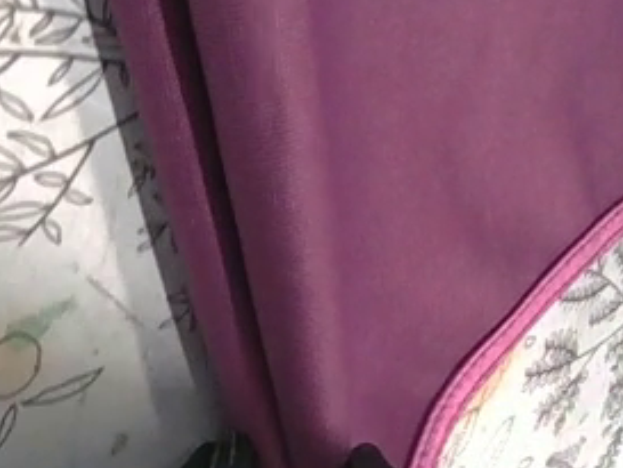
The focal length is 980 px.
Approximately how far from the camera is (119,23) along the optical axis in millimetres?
114

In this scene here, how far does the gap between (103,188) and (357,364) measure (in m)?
0.06

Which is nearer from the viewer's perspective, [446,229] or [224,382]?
[224,382]

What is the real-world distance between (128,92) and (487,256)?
0.09 meters

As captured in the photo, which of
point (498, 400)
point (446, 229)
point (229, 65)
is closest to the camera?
point (229, 65)

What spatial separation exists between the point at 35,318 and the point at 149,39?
0.04m

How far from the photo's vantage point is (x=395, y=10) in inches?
5.86

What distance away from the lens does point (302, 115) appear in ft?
0.43

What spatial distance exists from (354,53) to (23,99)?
0.172 ft

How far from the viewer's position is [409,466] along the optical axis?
0.585 ft

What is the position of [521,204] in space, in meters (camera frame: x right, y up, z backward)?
(0.041, 0.005, -0.193)

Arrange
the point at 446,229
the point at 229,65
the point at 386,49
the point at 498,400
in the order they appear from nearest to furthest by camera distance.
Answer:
the point at 229,65, the point at 386,49, the point at 446,229, the point at 498,400

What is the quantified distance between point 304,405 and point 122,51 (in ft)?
0.19

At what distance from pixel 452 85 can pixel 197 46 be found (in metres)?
0.06

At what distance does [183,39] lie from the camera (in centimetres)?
11.8

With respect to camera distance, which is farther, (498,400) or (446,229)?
(498,400)

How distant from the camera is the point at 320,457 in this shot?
14.8 centimetres

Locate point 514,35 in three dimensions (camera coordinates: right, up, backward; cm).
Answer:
(3.5, 3.4, -17.6)

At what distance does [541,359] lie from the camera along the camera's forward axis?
22.9 centimetres

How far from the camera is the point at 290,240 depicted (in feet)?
0.44

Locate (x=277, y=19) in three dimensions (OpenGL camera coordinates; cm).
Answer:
(-0.4, 2.6, -12.4)

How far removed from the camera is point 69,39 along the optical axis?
11.1cm

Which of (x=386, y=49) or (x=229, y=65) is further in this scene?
(x=386, y=49)
